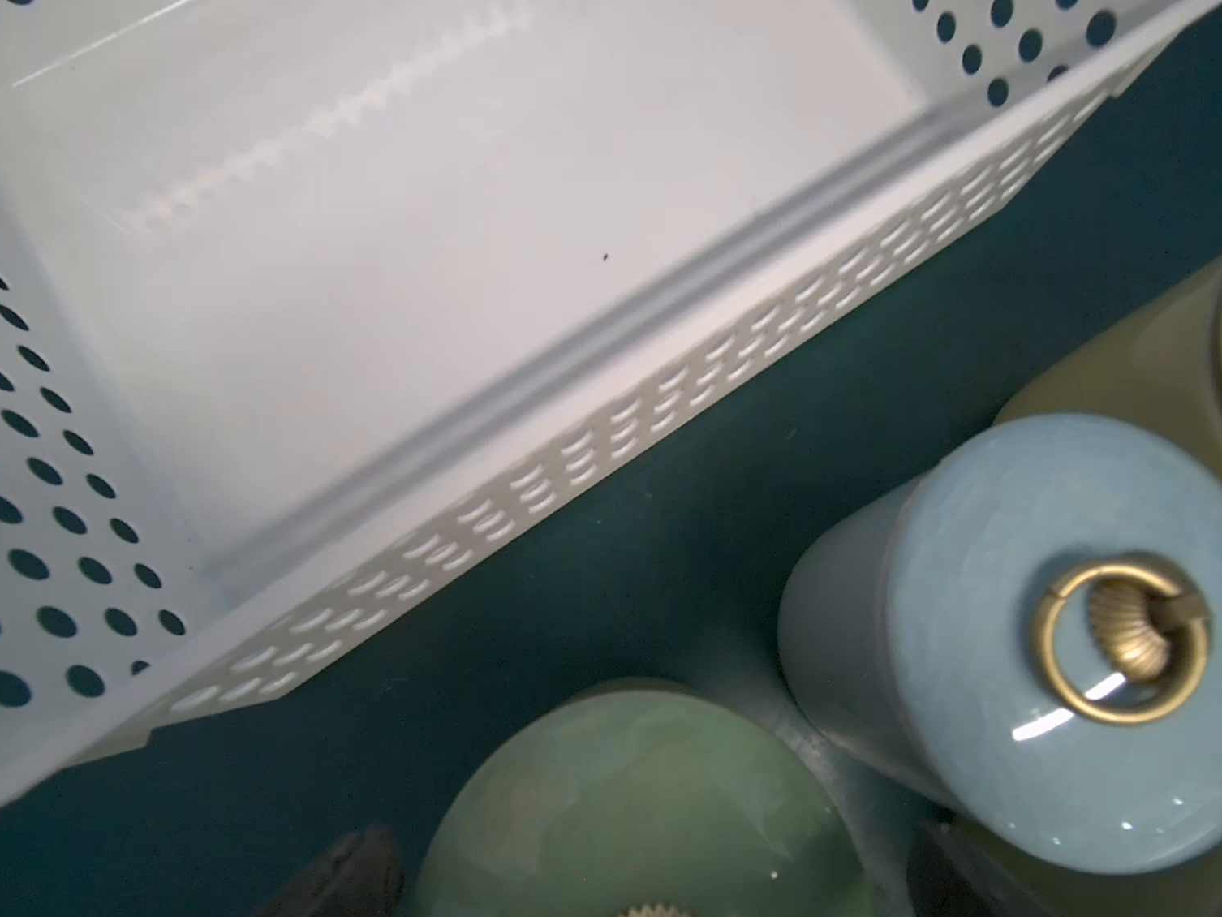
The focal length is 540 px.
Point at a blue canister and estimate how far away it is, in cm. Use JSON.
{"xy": [1041, 637], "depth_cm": 8.9}
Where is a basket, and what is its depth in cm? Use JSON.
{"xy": [327, 272], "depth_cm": 18.9}
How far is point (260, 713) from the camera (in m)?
0.169
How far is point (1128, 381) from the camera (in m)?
0.134
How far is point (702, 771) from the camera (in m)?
0.078
